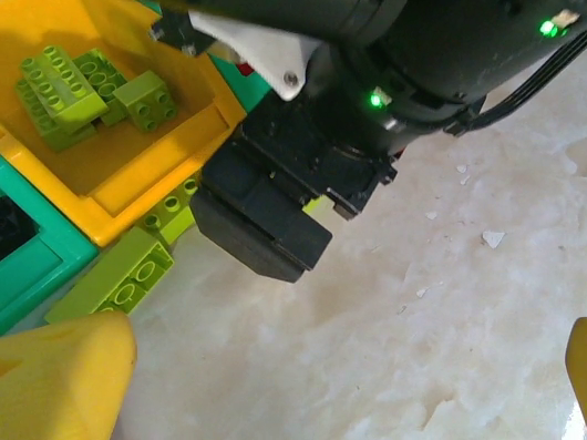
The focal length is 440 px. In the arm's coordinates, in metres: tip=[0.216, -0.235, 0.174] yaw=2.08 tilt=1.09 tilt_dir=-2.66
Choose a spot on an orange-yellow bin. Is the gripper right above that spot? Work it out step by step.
Orange-yellow bin: at (109, 180)
Going straight down, the gripper lands at: (334, 429)
Gap right in the image ≈ -0.133 m
Gap up in the image ≈ 0.117 m
Image right, in the arm's axes = (cos(yaw), sin(yaw)) = (cos(2.08), sin(2.08)) = (-0.487, 0.873)
Image up, in the arm's axes = (-sin(yaw), cos(yaw)) = (-0.873, -0.487)
Move = gap right · image right + gap up · image up = -0.133 · (-0.487, 0.873) + 0.117 · (-0.873, -0.487) = (-0.037, -0.173) m
Target = tip + move = (0.216, -0.235) + (-0.037, -0.173) = (0.179, -0.408) m
Length of the move = √((-0.037)² + (-0.173)²) = 0.177 m
Lined up (within 0.02 m)? 0.177 ≥ 0.02, so no
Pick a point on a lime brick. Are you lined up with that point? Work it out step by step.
Lime brick: at (72, 103)
Going straight down, the gripper lands at: (334, 429)
Gap right in the image ≈ -0.176 m
Gap up in the image ≈ 0.177 m
Image right, in the arm's axes = (cos(yaw), sin(yaw)) = (cos(2.08), sin(2.08)) = (-0.487, 0.873)
Image up, in the arm's axes = (-sin(yaw), cos(yaw)) = (-0.873, -0.487)
Move = gap right · image right + gap up · image up = -0.176 · (-0.487, 0.873) + 0.177 · (-0.873, -0.487) = (-0.069, -0.240) m
Target = tip + move = (0.216, -0.235) + (-0.069, -0.240) = (0.147, -0.475) m
Length of the move = √((-0.069)² + (-0.240)²) = 0.250 m
Lined up (within 0.02 m)? 0.250 ≥ 0.02, so no
